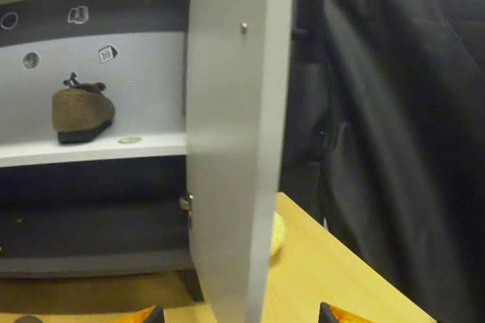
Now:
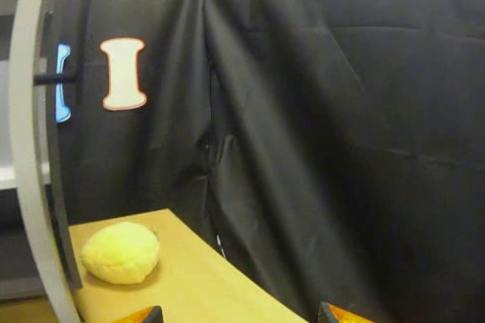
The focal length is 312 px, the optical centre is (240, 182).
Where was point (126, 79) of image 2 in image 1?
hidden
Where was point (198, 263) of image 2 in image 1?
[321, 249]
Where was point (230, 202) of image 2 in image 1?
[342, 190]
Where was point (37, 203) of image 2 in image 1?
moved
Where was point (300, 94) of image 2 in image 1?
[423, 85]
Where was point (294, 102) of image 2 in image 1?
[415, 93]
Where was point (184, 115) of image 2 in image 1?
[301, 99]
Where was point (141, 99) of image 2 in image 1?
hidden
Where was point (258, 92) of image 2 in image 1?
[378, 81]
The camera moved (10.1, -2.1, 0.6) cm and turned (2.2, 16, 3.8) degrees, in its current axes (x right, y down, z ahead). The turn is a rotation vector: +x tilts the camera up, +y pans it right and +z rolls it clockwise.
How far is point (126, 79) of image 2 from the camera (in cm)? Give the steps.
In image 1: hidden, so can't triangulate
Depth ≈ 100.9 cm
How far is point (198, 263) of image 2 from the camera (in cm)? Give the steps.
In image 1: (321, 249)
Lens distortion: too large to triangulate
Depth ≈ 72.8 cm
